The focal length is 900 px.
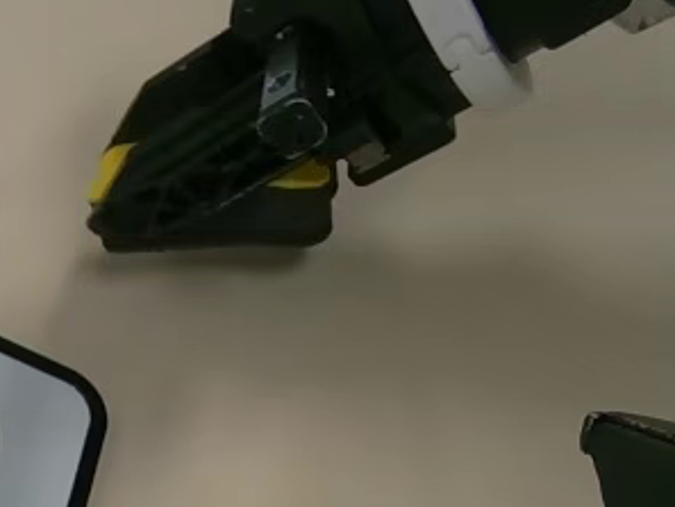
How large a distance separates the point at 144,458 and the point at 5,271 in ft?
0.324

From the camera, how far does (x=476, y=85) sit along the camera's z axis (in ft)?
0.701

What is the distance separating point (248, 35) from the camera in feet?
0.744

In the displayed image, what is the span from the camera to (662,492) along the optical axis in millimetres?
90

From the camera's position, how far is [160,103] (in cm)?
25.7

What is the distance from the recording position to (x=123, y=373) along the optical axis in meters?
0.247

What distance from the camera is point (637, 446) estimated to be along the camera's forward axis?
97 mm

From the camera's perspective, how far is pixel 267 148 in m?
0.231

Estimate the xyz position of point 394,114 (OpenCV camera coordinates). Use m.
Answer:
(0.013, -0.034, 0.232)

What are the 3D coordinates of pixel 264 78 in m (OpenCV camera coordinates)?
(-0.018, -0.042, 0.226)

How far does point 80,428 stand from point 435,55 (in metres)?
0.126

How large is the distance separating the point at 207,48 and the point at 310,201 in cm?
5.0

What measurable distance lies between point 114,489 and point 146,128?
0.104 meters

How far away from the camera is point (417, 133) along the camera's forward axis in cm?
23.6

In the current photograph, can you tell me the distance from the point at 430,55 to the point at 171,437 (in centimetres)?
11.5

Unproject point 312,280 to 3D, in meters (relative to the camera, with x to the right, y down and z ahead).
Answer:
(-0.008, 0.009, 0.268)

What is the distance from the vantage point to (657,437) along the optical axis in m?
0.093
